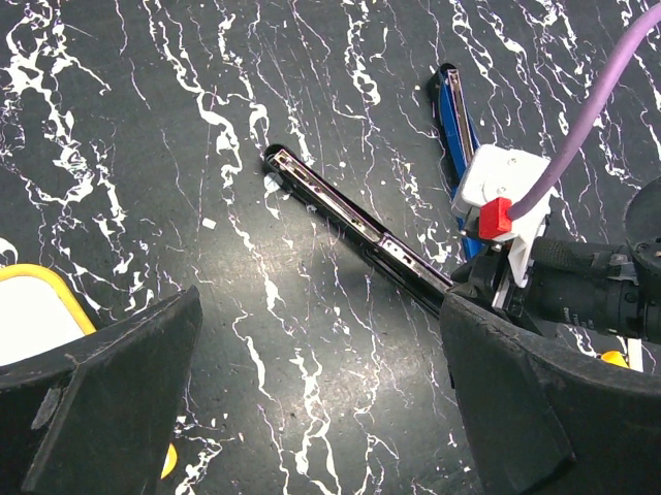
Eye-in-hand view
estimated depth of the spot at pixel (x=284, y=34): 43 cm.
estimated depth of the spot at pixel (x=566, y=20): 54 cm.
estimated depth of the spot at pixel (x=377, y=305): 42 cm.
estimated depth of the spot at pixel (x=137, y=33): 39 cm.
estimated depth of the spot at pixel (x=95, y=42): 38 cm.
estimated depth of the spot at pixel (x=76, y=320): 24 cm.
